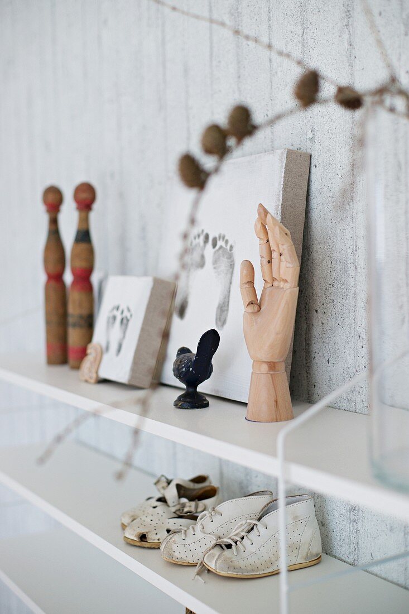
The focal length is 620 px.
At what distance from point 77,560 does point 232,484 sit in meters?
0.43

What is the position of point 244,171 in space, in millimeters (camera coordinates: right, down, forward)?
(73, -246, 1120)

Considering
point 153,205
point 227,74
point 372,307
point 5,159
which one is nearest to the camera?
point 372,307

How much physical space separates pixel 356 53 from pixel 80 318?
87cm

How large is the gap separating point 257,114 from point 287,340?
491 mm

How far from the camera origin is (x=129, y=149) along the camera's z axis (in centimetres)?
158

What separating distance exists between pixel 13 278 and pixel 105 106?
839 mm

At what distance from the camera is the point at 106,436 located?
1756 millimetres

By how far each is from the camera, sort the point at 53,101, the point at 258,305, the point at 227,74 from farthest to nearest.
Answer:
the point at 53,101 → the point at 227,74 → the point at 258,305

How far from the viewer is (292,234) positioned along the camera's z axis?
3.40ft

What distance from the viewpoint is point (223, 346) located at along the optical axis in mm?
1110

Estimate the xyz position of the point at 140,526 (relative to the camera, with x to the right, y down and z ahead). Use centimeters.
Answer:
(-12, 41, 115)

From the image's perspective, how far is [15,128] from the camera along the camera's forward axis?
2.19 m

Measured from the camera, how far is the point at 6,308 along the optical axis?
2299 millimetres

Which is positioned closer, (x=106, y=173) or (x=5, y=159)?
(x=106, y=173)

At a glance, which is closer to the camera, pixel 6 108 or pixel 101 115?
pixel 101 115

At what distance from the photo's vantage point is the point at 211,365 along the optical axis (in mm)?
1035

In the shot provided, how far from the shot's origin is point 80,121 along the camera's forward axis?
1.79 m

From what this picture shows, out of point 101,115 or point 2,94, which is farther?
point 2,94

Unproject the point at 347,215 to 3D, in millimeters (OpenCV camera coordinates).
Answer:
(230, -147, 993)

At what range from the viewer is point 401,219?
63cm

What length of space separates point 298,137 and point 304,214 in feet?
0.47

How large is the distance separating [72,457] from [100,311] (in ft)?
1.80
